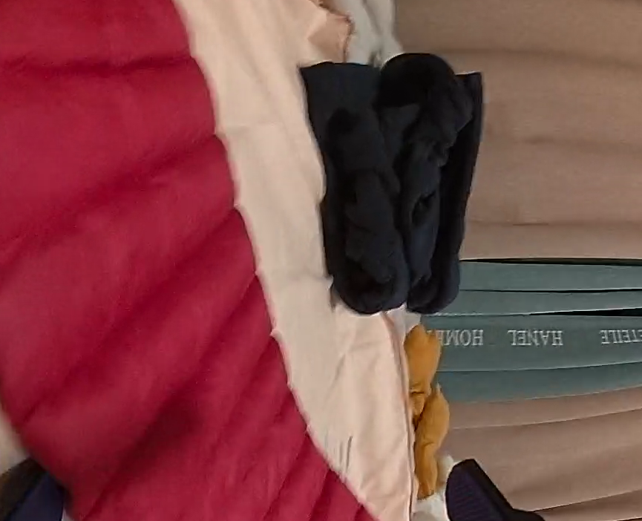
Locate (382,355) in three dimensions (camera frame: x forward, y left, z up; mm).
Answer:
(530, -74, -111)

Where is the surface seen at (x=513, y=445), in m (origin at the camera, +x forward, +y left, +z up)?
(1.304, -0.645, -0.568)

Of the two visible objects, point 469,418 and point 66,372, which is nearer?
point 66,372

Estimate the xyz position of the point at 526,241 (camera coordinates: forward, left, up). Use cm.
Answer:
(119.5, -57.9, 7.1)

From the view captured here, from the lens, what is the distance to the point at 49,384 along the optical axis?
0.083m

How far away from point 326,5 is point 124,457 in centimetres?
47.7

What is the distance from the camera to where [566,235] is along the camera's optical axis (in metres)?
1.163

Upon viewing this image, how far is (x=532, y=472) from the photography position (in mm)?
1307

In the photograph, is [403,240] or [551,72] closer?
[403,240]

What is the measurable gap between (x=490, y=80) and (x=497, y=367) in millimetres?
826

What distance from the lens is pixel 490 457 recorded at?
133.2cm

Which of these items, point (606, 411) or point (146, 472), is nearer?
point (146, 472)

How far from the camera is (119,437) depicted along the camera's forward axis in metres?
0.099

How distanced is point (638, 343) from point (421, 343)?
2.840 ft

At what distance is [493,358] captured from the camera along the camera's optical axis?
1285 millimetres

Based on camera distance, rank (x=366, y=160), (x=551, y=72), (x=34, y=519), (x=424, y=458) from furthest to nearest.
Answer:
(x=551, y=72) > (x=424, y=458) > (x=366, y=160) > (x=34, y=519)

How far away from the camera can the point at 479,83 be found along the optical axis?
459 millimetres

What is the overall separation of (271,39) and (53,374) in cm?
27.0

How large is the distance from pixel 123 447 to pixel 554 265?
1286mm

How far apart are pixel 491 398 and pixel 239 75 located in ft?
4.286

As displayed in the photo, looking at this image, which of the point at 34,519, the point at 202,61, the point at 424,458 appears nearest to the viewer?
the point at 34,519

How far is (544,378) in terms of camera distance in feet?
4.053

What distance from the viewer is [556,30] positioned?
1.056m
